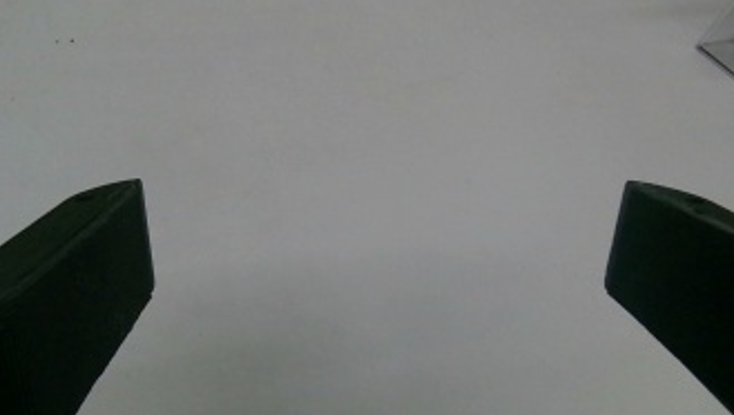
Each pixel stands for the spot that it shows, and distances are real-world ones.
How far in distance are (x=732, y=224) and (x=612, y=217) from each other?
0.590 ft

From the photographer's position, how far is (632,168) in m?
0.27

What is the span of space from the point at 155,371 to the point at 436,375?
9.8cm

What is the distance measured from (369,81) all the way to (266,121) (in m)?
0.07

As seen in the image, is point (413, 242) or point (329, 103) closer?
point (413, 242)

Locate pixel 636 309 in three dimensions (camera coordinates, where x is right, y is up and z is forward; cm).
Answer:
(5.0, -1.9, 9.2)

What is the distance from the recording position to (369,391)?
17.1cm

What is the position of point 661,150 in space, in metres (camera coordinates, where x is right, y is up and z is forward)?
(0.169, 0.033, 0.283)

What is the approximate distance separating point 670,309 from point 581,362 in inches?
4.71

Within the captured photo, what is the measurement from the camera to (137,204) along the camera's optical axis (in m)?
0.08

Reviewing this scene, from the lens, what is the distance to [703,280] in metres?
0.08

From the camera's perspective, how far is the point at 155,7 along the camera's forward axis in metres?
0.29

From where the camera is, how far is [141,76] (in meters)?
0.25

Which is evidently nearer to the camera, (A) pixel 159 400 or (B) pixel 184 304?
(A) pixel 159 400

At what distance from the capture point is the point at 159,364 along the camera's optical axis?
0.537ft

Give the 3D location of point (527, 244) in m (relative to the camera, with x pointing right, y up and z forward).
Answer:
(0.073, -0.017, 0.224)

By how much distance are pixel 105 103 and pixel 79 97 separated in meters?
0.01

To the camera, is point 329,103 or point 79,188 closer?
point 79,188

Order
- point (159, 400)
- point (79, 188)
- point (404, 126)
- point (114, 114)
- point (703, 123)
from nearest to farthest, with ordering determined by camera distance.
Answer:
point (159, 400)
point (79, 188)
point (114, 114)
point (404, 126)
point (703, 123)

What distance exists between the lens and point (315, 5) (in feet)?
1.04

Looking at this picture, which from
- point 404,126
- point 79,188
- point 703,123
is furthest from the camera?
point 703,123

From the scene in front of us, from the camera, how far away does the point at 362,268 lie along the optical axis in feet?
0.66

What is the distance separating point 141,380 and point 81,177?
9.6cm
